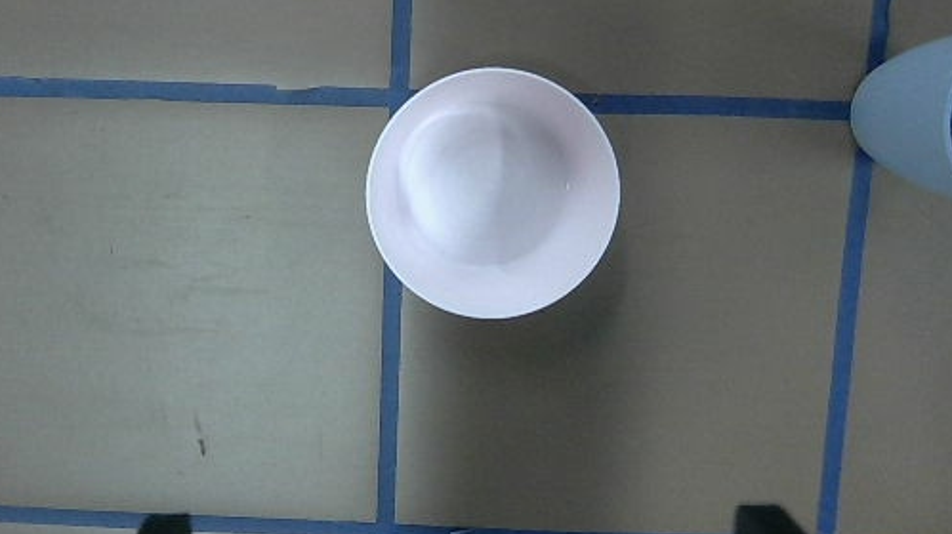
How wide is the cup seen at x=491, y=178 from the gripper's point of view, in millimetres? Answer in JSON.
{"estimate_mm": 119}

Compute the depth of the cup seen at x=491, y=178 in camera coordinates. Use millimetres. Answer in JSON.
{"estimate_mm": 459}

